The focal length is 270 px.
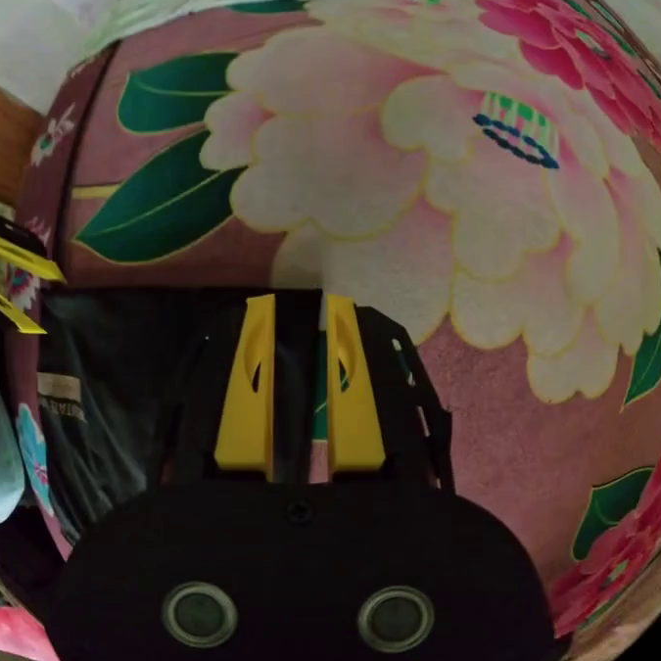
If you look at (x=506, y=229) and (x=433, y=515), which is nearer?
(x=433, y=515)

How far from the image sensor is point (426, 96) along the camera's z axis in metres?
0.230

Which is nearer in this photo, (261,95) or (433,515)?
(433,515)

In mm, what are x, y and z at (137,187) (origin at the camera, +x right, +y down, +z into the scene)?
(-221, -162, 236)

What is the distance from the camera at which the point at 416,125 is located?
9.07 inches

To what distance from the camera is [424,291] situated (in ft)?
0.757

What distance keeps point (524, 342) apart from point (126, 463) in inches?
16.20

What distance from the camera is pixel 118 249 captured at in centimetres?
23.4

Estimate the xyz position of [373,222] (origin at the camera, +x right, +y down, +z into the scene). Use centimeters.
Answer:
(4.0, -9.5, 23.2)

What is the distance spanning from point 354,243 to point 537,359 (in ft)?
0.690

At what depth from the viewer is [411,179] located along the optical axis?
23.1 centimetres

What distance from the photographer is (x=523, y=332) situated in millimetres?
228

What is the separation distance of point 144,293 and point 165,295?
0.025m

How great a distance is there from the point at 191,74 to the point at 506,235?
17.48 inches

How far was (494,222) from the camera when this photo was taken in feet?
0.749

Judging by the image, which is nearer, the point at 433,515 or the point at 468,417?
the point at 433,515

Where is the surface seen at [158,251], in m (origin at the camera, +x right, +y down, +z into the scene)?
(-0.174, -0.078, 0.234)

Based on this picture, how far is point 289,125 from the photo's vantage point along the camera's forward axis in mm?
235

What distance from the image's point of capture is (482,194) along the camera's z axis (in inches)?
9.00

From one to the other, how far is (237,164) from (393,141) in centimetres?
16.2

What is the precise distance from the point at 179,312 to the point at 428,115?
0.328 metres
